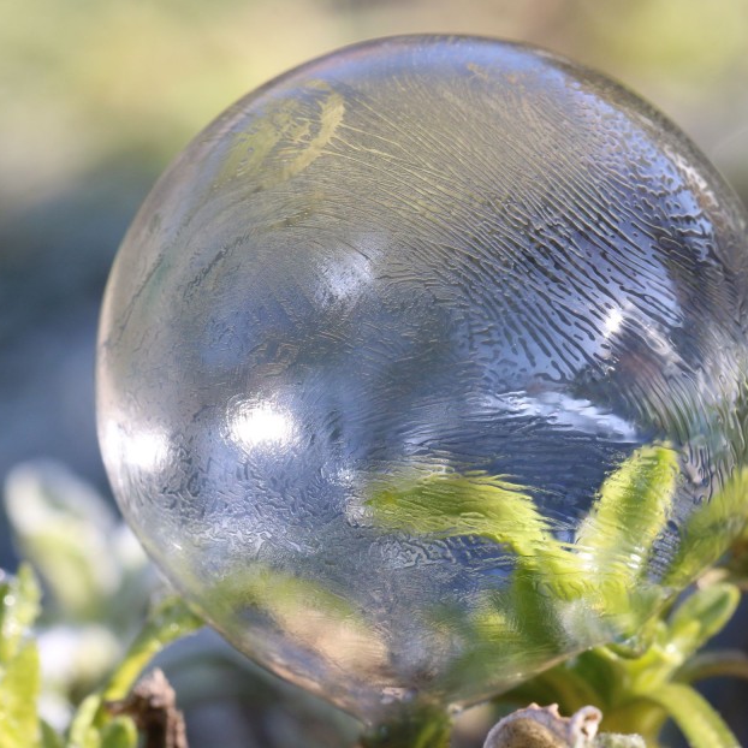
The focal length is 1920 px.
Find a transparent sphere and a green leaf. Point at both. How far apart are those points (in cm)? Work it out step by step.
Transparent sphere: pixel (434, 369), depth ≈ 11.8 cm
Green leaf: pixel (459, 509), depth ≈ 12.0 cm
Difference in the image plane ≈ 0.9 cm
Depth difference = 12.0 - 11.8 = 0.2 cm
Straight-line distance = sqrt(difference in the image plane^2 + depth difference^2) = sqrt(0.9^2 + 0.2^2) = 0.9 cm
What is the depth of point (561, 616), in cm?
12.5
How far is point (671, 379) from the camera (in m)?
0.122
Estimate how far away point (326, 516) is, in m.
0.120
